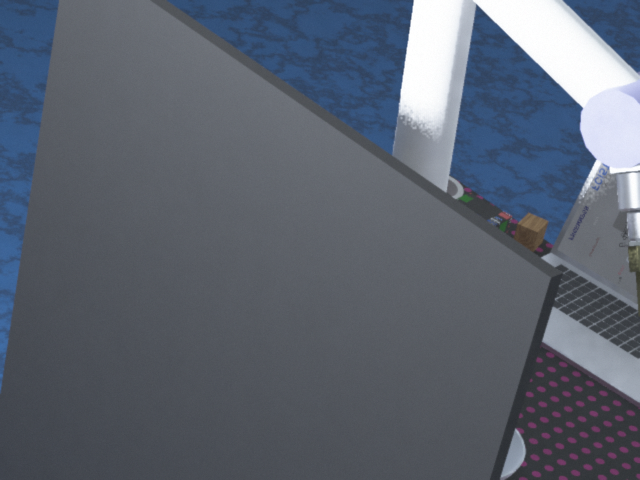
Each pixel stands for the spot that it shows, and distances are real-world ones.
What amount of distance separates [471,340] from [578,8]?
382.6 centimetres

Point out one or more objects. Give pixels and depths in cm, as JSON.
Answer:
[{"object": "block", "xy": [531, 231], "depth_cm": 340.3}]

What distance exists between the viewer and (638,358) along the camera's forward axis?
10.484 feet

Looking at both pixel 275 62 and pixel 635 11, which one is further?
pixel 635 11

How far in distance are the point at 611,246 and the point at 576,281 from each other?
7.8 cm

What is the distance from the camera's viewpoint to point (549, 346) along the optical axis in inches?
125.22

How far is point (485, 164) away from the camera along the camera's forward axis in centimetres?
519.8

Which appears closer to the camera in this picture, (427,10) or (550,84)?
(427,10)

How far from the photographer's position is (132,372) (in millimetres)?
2863

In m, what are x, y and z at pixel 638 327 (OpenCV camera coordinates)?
(0.482, 0.132, 3.269)

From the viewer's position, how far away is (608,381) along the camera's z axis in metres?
3.129

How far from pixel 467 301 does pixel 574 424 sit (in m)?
0.716

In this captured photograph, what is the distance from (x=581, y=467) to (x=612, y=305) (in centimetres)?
42.1

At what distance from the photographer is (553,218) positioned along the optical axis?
5.040 meters

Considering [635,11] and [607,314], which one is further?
[635,11]

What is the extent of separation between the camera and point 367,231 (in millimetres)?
2467

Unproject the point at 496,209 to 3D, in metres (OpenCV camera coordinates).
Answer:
(0.276, -0.048, 3.379)

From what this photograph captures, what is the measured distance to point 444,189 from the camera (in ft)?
9.825
